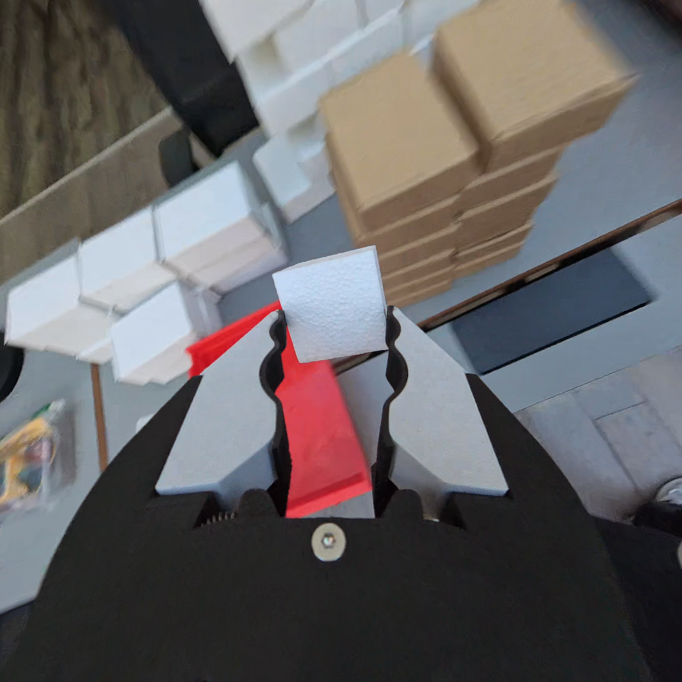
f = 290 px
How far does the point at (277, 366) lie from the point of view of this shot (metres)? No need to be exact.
0.11
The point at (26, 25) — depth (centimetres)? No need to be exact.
298
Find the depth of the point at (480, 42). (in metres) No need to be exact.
0.27
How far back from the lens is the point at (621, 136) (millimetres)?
463
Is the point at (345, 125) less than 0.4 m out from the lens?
Yes
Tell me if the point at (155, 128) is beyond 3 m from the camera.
No
